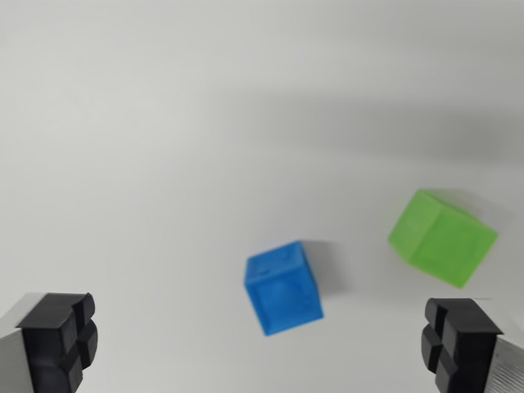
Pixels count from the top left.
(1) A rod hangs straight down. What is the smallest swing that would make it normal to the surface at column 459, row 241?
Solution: 1°
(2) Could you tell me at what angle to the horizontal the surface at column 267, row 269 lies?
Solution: 89°
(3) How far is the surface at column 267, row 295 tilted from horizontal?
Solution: 4°
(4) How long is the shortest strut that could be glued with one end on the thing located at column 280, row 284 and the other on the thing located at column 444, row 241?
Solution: 7cm
